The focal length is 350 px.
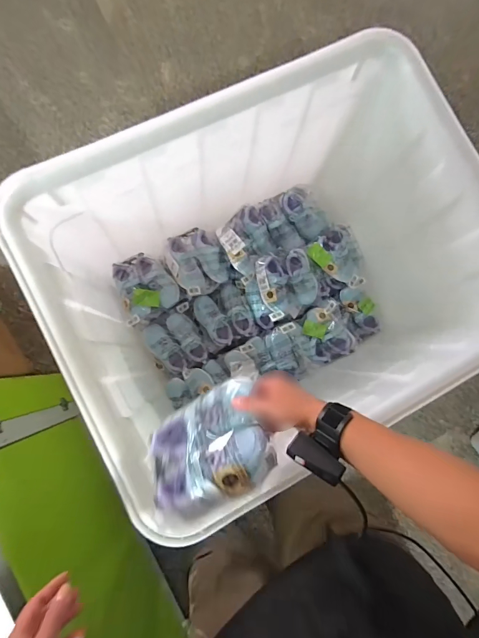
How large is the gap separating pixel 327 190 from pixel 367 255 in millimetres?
268

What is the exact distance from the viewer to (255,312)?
120.4 cm

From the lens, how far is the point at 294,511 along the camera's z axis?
0.654 meters

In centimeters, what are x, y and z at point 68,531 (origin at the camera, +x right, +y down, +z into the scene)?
(-40.2, 50.2, 82.4)

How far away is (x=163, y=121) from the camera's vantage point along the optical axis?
0.704 m

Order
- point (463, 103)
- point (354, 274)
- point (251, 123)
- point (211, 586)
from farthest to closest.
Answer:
1. point (463, 103)
2. point (354, 274)
3. point (251, 123)
4. point (211, 586)

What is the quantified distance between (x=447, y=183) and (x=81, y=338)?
2.863ft

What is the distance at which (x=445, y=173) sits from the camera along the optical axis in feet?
2.643

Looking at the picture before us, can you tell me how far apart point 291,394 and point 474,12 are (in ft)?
6.828

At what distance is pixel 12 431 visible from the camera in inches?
29.72

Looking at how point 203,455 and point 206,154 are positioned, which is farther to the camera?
point 206,154

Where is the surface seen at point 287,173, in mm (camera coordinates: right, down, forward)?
(151, -461, 1106)

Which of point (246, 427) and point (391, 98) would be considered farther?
point (391, 98)

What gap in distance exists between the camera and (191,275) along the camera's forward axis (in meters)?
1.120

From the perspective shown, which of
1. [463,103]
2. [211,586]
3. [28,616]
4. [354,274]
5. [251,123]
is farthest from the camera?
[463,103]

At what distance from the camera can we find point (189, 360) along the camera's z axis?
1155mm

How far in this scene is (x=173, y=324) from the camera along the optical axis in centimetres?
115.1

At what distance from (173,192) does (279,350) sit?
585 millimetres

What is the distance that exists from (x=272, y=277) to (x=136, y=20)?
125.9cm

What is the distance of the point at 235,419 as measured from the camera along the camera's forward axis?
519 millimetres

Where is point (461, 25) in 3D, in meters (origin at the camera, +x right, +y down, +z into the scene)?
(0.986, -1.305, 1.554)

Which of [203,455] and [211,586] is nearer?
[203,455]

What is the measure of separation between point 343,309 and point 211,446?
2.829 ft
